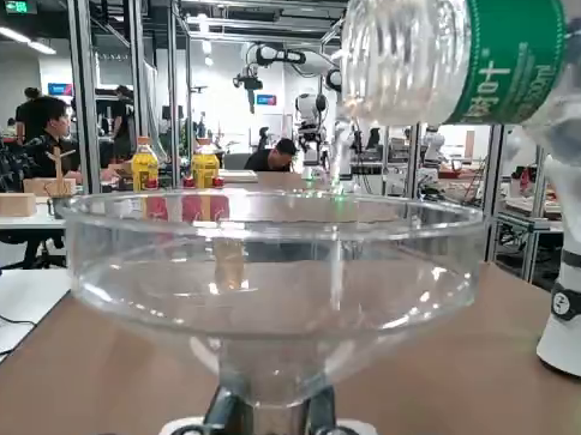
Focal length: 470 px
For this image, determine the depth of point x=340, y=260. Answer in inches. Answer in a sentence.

Point x=340, y=260 sits about 3.8 inches away.

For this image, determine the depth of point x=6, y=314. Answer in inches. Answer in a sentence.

Point x=6, y=314 sits about 39.1 inches away.

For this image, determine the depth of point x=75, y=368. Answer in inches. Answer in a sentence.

Point x=75, y=368 sits about 30.4 inches away.

